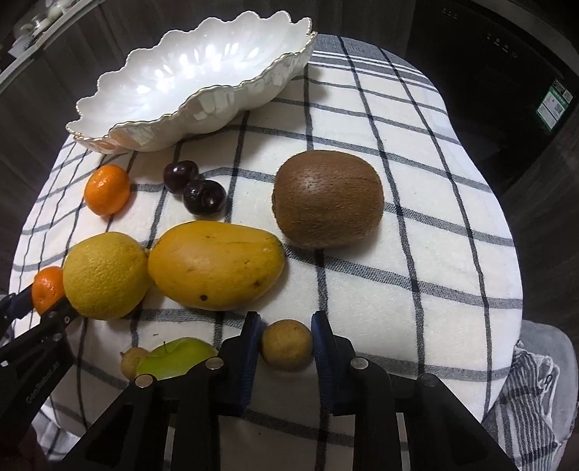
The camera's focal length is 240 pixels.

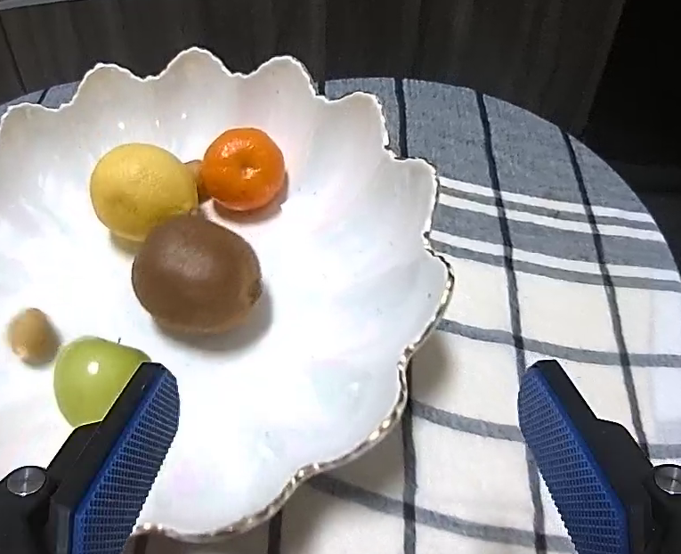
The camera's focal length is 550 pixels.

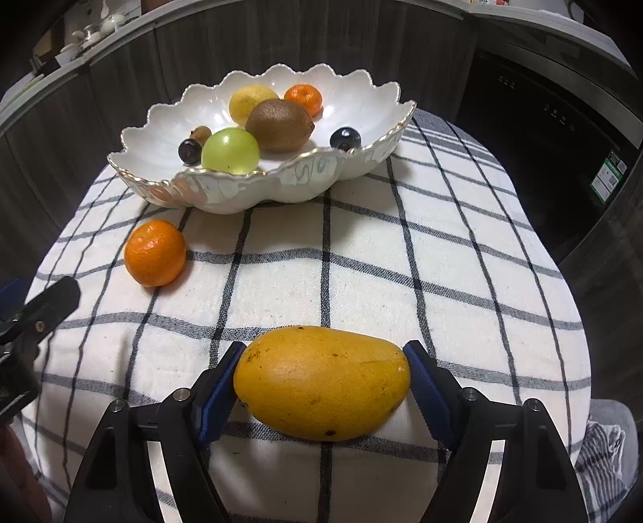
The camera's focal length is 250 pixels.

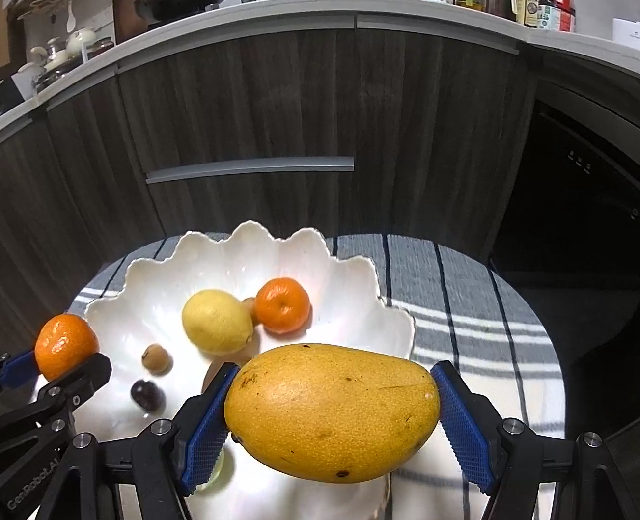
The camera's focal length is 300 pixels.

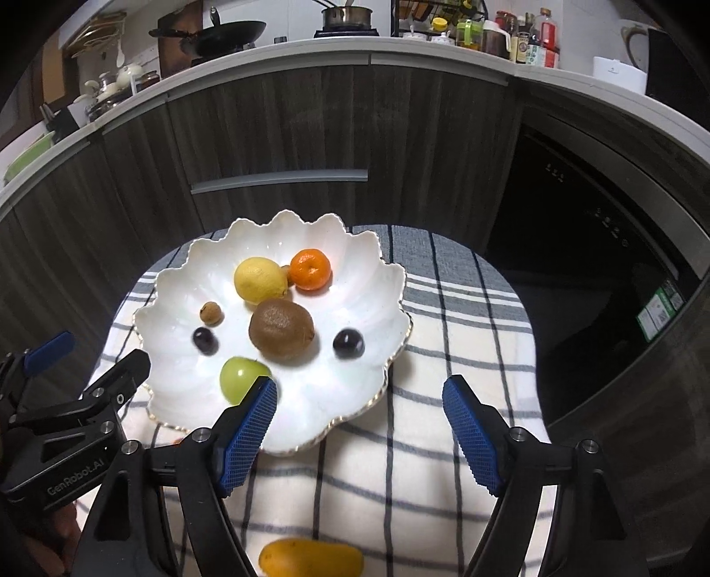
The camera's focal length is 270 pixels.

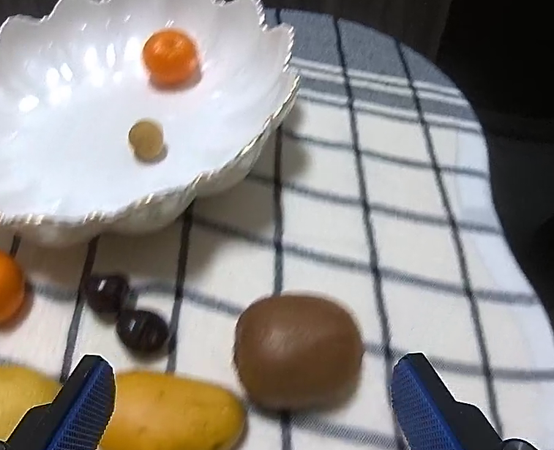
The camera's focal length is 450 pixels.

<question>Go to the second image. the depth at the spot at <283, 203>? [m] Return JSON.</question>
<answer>{"result_m": 0.325}</answer>
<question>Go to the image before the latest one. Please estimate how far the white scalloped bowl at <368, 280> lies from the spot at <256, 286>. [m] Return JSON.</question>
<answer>{"result_m": 0.120}</answer>
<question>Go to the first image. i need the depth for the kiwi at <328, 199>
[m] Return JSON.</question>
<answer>{"result_m": 0.111}</answer>
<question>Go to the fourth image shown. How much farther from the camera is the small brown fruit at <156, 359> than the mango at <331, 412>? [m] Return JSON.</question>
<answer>{"result_m": 0.152}</answer>
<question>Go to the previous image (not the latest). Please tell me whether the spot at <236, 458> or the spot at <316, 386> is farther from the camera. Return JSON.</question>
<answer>{"result": "spot at <316, 386>"}</answer>
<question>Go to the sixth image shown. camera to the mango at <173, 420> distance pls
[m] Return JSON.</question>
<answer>{"result_m": 0.180}</answer>
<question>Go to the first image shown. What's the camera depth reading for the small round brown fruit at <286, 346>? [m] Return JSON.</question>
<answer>{"result_m": 0.098}</answer>
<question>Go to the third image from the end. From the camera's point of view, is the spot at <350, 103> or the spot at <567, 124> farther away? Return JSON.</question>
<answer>{"result": "spot at <350, 103>"}</answer>
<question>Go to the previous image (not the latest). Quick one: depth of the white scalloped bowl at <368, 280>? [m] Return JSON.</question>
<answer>{"result_m": 0.296}</answer>
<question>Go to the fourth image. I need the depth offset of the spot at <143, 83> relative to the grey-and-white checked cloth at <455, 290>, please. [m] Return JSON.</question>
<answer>{"result_m": 0.264}</answer>
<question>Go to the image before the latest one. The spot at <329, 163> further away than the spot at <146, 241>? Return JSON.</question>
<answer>{"result": false}</answer>
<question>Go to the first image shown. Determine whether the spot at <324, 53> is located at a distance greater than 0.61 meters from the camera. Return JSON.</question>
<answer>{"result": false}</answer>
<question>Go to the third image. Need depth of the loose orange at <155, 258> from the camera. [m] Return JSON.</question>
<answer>{"result_m": 0.125}</answer>
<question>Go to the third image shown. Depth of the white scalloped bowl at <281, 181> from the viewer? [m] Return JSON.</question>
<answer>{"result_m": 0.126}</answer>
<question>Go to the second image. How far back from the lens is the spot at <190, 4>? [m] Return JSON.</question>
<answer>{"result_m": 0.726}</answer>
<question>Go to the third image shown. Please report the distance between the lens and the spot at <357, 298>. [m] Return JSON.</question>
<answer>{"result_m": 0.147}</answer>
